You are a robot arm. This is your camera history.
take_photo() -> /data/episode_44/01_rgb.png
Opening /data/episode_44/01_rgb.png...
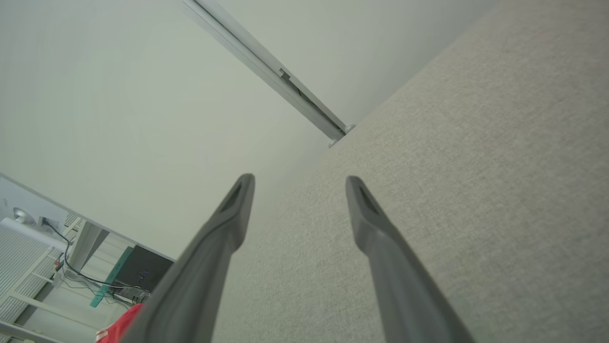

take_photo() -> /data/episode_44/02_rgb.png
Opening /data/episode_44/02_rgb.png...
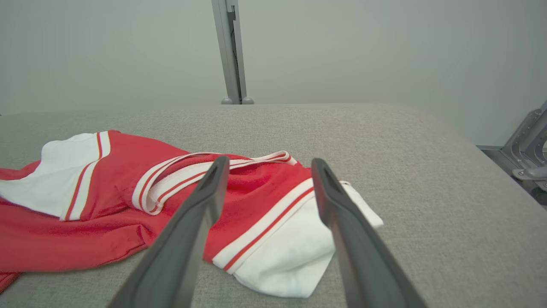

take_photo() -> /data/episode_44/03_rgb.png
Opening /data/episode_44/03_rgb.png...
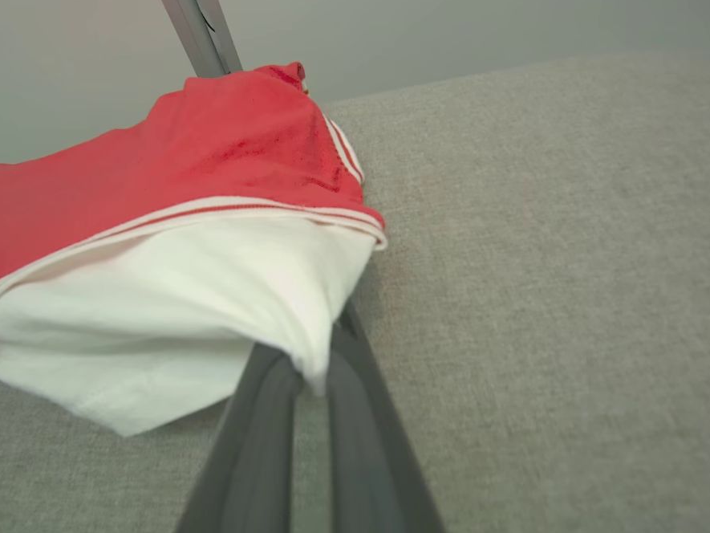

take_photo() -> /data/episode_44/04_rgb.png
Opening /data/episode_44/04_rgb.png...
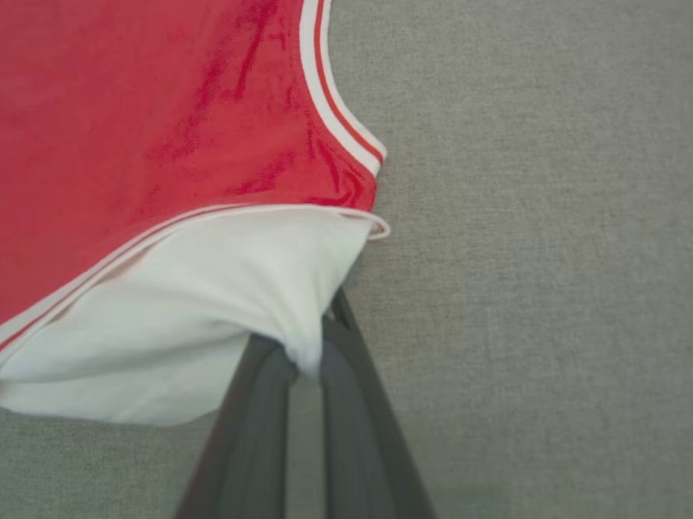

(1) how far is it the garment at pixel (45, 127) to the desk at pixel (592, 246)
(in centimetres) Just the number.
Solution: 28.3
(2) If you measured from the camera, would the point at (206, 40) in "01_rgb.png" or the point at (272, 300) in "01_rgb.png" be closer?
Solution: point at (272, 300) in "01_rgb.png"
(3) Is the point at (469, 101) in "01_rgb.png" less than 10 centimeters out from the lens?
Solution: Nope
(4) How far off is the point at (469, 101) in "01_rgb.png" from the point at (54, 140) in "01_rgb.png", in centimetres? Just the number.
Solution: 116.3
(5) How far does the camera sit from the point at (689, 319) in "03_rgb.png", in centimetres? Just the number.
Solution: 14.8
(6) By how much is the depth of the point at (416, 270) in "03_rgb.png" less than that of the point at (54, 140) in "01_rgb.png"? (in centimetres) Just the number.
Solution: 60.1
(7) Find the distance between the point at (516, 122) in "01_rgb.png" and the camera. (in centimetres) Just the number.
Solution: 18.7
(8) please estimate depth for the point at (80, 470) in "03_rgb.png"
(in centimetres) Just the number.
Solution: 13.3
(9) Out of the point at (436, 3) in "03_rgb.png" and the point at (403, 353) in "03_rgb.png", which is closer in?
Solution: point at (403, 353) in "03_rgb.png"
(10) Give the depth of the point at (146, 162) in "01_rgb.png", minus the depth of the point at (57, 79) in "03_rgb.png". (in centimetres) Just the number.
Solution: 33.1
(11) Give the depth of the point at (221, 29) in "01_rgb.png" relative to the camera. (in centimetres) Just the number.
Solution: 57.5
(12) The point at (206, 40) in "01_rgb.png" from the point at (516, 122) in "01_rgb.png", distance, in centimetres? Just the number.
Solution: 64.9
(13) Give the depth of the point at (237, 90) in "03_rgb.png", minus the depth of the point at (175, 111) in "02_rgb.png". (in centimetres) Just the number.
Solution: -21.1
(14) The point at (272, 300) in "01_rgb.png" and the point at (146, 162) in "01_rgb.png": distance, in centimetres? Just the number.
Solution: 76.4
